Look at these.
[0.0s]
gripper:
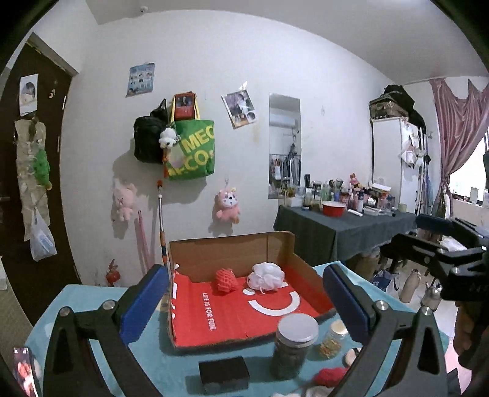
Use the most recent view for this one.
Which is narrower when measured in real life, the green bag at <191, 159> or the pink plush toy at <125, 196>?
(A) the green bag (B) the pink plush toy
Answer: (B) the pink plush toy
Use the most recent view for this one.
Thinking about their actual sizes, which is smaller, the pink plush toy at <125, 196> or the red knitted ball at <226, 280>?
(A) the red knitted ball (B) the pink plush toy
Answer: (A) the red knitted ball
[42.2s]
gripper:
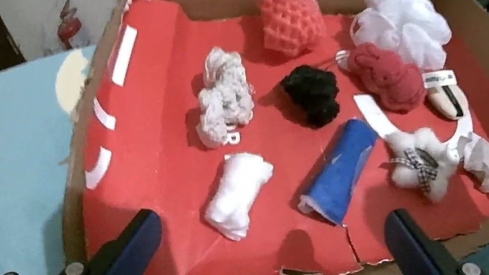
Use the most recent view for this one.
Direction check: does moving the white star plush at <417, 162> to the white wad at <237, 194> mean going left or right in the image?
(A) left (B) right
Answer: (A) left
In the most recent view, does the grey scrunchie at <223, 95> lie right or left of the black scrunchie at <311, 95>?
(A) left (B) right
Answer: (A) left
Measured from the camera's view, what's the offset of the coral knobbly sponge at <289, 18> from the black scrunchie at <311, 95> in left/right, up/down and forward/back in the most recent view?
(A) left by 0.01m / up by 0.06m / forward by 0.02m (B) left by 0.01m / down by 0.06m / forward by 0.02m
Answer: (A) left by 0.01m / up by 0.06m / forward by 0.02m
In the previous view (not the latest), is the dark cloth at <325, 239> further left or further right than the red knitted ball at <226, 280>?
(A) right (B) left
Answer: (A) right
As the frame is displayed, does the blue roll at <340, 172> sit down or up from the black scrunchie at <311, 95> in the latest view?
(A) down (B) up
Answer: (A) down
